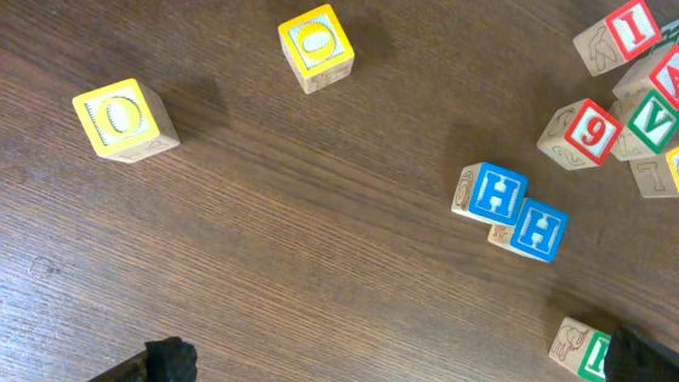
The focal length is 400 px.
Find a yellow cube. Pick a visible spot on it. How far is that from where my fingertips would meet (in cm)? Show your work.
Where the fingertips would meet: at (384, 358), depth ≈ 9.5 cm
Yellow cube: at (119, 109), depth ≈ 18.8 cm
Forward = object depth − fingertip depth = 18.8 − 9.5 = 9.3 cm
Right of the fingertips ≈ -12.9 cm
Down from the fingertips ≈ -8.6 cm
Straight-line distance = √(forward² + right² + down²) = √(9.3² + (-12.9)² + (-8.6)²) = 18.1 cm
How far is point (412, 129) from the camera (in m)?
0.246
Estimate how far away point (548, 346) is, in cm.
26.7
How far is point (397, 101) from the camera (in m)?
0.244
